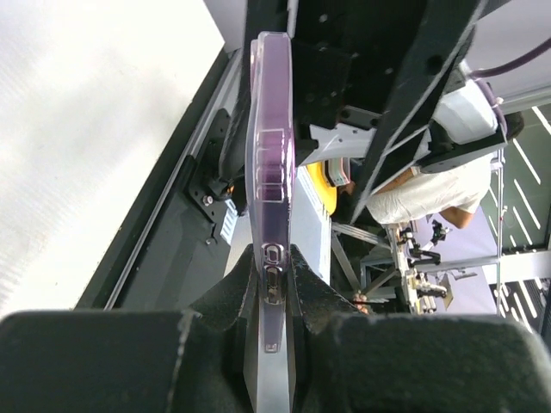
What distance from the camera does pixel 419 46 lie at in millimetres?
151

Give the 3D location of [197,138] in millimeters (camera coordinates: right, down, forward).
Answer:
(-112, -102, 473)

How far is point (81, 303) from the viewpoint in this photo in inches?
10.78

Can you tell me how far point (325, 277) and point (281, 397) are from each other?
0.397 meters

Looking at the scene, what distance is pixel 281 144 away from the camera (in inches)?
3.25

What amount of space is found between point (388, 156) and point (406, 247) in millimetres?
3475

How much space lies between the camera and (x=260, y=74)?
3.97 inches

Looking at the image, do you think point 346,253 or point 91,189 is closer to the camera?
point 91,189

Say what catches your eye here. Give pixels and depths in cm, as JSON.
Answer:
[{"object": "case", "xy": [271, 146], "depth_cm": 8.2}]

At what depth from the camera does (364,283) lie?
13.909ft

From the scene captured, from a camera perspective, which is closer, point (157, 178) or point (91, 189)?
point (91, 189)

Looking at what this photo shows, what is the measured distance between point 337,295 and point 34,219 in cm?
25.8

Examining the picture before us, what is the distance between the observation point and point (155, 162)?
1.270 ft

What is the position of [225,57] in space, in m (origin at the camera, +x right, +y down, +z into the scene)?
(-0.097, -0.290, 0.630)

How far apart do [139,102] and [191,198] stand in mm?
125

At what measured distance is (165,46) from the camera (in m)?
0.446

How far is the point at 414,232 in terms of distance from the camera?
12.030 feet

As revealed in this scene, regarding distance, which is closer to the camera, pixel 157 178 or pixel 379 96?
pixel 379 96
